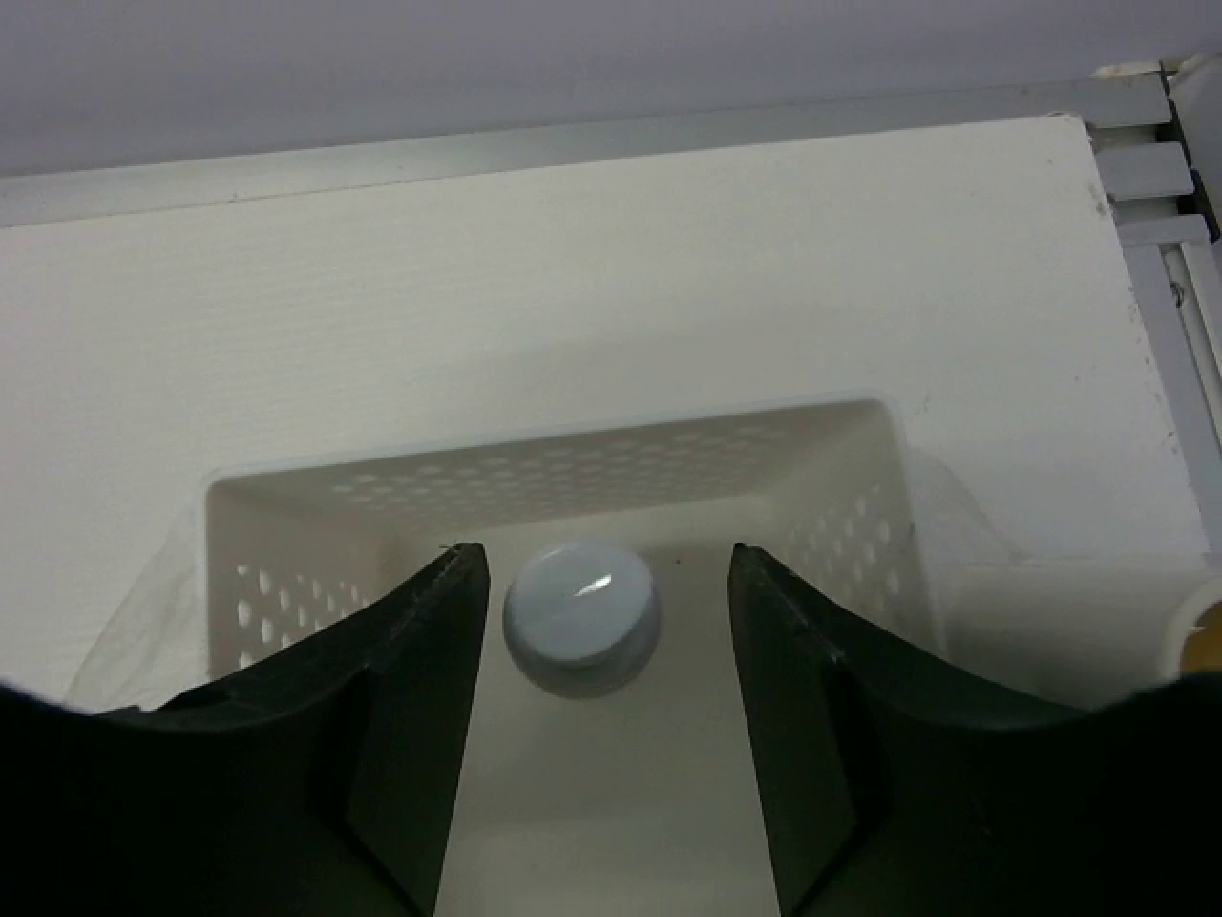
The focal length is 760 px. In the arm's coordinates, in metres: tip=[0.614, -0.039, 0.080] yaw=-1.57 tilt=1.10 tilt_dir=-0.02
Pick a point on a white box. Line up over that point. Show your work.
White box: pixel (573, 469)
Where the gripper would land: (601, 586)
Error right in the picture ≈ -0.007 m
Error up in the picture ≈ 0.018 m
Picture right, in the arm's axes = (cos(yaw), sin(yaw)) = (cos(-1.57), sin(-1.57)) = (0.001, -1.000)
Picture up, in the arm's axes = (-sin(yaw), cos(yaw)) = (1.000, 0.001)
Move = error right × picture right + error up × picture up = -0.007 × (0.001, -1.000) + 0.018 × (1.000, 0.001) = (0.018, 0.007) m
Goal = tip + move = (0.614, -0.039) + (0.018, 0.007) = (0.632, -0.032) m
Distance to move = √(0.018² + 0.007²) = 0.019 m
Lined up already (within 0.02 m)? 0.019 < 0.02, so yes
